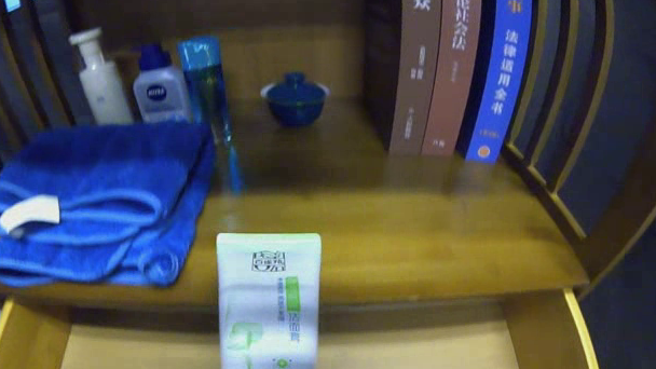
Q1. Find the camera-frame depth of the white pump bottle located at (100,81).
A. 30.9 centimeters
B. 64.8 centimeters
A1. A

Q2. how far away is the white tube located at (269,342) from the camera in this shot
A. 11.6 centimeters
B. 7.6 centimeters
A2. A

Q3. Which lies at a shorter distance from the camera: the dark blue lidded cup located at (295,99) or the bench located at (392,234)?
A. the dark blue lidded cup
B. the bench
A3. B

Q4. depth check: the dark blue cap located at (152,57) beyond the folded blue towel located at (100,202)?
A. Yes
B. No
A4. A

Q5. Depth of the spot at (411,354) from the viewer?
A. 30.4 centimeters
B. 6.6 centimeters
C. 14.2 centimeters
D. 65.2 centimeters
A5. A

